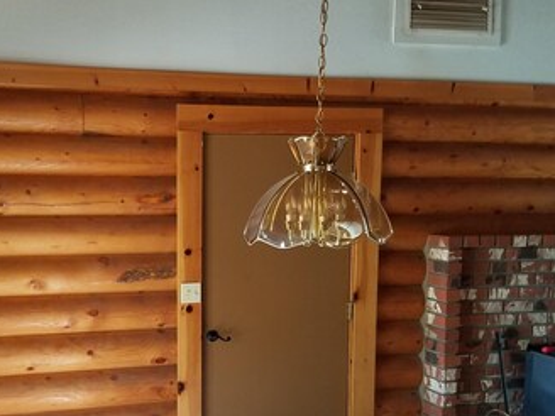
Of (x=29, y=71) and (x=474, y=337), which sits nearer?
(x=29, y=71)

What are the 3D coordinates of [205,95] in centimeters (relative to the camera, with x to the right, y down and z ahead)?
(-38, -59, 416)

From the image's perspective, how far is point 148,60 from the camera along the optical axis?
3.97 metres

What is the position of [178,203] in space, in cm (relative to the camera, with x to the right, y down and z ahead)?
(-52, -2, 410)

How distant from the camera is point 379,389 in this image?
4659 millimetres

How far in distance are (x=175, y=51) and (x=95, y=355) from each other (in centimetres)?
163

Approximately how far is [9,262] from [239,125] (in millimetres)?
1394

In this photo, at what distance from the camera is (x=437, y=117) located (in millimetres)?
4647

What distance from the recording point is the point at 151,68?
3.97 meters

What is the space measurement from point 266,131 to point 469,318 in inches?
63.0

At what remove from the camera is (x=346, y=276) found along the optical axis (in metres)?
4.49

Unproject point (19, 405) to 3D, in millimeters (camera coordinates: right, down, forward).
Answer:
(-1328, 1017, 3871)

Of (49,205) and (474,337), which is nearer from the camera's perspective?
(49,205)

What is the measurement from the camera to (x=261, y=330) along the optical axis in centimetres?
432

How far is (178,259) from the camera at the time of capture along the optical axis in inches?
162

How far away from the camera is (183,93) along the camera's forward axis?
411 centimetres

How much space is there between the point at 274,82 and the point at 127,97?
2.57ft

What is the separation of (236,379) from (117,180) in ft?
4.18

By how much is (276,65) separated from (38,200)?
1444mm

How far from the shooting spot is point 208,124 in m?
4.12
